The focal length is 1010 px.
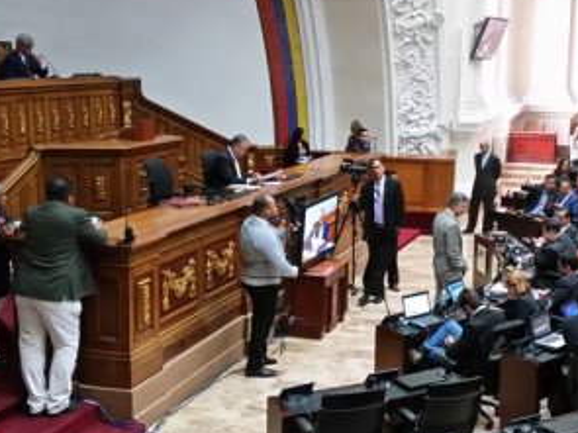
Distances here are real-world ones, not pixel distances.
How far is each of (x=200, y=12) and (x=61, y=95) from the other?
3.92 meters

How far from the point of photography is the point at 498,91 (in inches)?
896

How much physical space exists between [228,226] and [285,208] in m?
1.30

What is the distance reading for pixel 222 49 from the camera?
52.8 ft

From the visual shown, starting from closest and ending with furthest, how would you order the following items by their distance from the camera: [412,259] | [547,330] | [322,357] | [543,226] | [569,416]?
[569,416]
[547,330]
[322,357]
[543,226]
[412,259]

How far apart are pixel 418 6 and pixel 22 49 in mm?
6792

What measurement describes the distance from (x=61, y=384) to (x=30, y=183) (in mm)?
3370

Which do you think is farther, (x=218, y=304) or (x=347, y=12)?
(x=347, y=12)

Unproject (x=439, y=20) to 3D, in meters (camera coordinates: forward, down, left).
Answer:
(16.39, -3.23, -2.48)

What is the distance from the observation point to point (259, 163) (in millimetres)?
15819

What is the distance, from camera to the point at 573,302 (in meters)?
8.52

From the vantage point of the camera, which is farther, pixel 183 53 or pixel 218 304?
pixel 183 53

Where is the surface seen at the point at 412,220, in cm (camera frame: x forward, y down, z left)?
(1635, 7, -201)

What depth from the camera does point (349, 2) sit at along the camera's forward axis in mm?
16364

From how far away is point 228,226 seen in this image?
943 centimetres

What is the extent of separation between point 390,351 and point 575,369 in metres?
1.82

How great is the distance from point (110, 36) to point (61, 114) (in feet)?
9.31

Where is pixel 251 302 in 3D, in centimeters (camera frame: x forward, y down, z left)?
(938, 79, 33)

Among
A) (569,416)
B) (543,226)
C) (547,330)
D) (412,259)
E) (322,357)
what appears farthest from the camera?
(412,259)

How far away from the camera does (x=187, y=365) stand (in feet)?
28.2

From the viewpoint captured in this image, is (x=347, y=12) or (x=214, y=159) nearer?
(x=214, y=159)

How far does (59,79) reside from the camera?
12.5 meters

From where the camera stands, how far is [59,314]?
7344 millimetres
